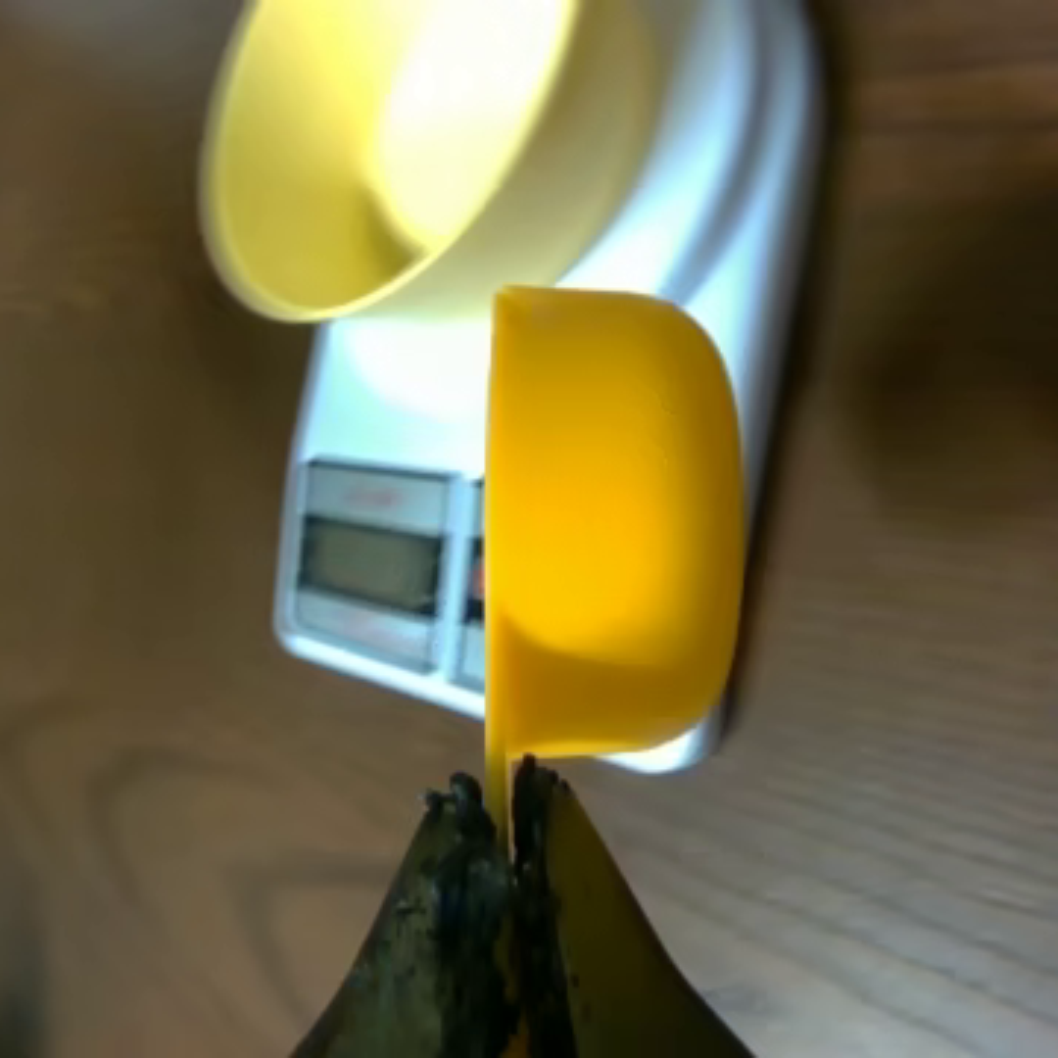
### The length of the scoop at pixel x=612, y=424 is what?
[A] 1.0 in
[B] 4.0 in
[C] 2.0 in
[C]

### Is the scoop at pixel x=612, y=424's width under 2 in?
[A] Yes
[B] No
[A]

### Which sits in front relative to the camera, the scale at pixel x=697, y=248 or the scoop at pixel x=612, y=424?
[A] the scale
[B] the scoop
[B]

### I need the width of the display at pixel x=371, y=562.
0.9 in.

